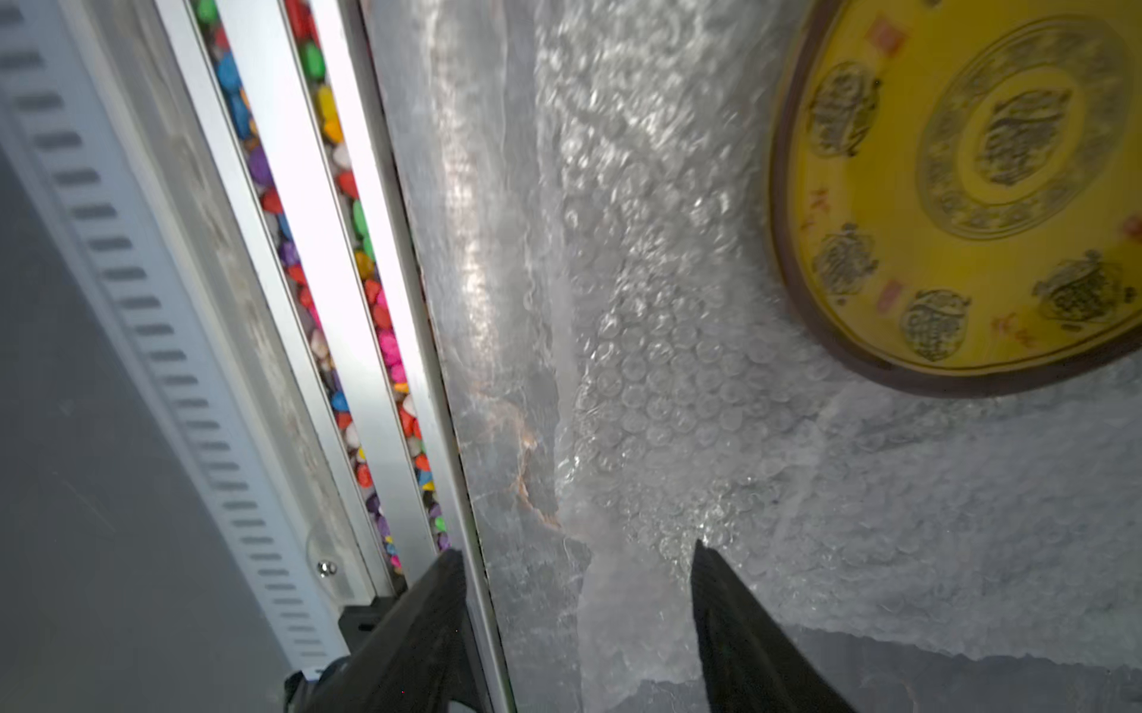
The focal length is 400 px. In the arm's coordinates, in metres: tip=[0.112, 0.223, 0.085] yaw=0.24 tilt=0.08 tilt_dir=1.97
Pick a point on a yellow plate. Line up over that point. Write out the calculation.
Yellow plate: pixel (957, 167)
Spot straight below the gripper: (574, 409)
Offset right in the picture ≈ 0.119 m
Offset up in the picture ≈ 0.086 m
Picture right, in the arm's axes = (cos(yaw), sin(yaw)) = (cos(0.24), sin(0.24)) = (0.971, 0.238)
Picture up, in the arm's axes = (-sin(yaw), cos(yaw)) = (-0.238, 0.971)
Move = offset right · picture right + offset up · picture up = 0.119 · (0.971, 0.238) + 0.086 · (-0.238, 0.971) = (0.095, 0.112) m
Goal = tip + move = (0.112, 0.223) + (0.095, 0.112) = (0.207, 0.335) m
Length of the move = √(0.095² + 0.112²) = 0.147 m
Already lined up (within 0.02 m)? 0.147 ≥ 0.02, so no
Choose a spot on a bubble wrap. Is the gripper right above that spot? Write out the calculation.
Bubble wrap: pixel (929, 523)
Spot straight below the gripper: (574, 409)
Offset right in the picture ≈ 0.161 m
Offset up in the picture ≈ -0.051 m
Picture right, in the arm's axes = (cos(yaw), sin(yaw)) = (cos(0.24), sin(0.24)) = (0.971, 0.238)
Picture up, in the arm's axes = (-sin(yaw), cos(yaw)) = (-0.238, 0.971)
Move = offset right · picture right + offset up · picture up = 0.161 · (0.971, 0.238) + (-0.051) · (-0.238, 0.971) = (0.168, -0.011) m
Goal = tip + move = (0.112, 0.223) + (0.168, -0.011) = (0.280, 0.212) m
Length of the move = √(0.168² + (-0.011)²) = 0.168 m
Lined up (within 0.02 m)? 0.168 ≥ 0.02, so no
